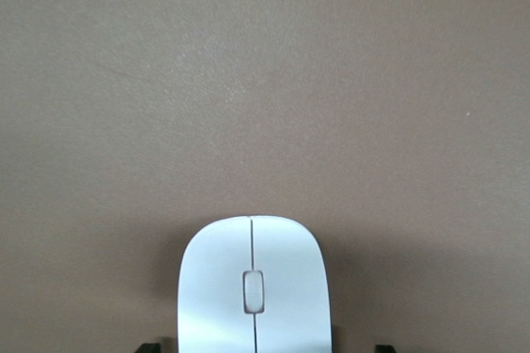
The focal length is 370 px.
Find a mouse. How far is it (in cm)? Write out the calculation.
Location: (256, 339)
Edge pixels: (178, 326), (330, 326)
Apparent size = 330 - 178 = 152 px
Actual size ≈ 5.8 cm
Depth = focal length * actual size / apparent size = 370 * 5.8 / 152 = 14.1 cm
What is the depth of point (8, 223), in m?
0.145
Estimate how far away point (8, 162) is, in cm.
14.3
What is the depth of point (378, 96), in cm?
15.0
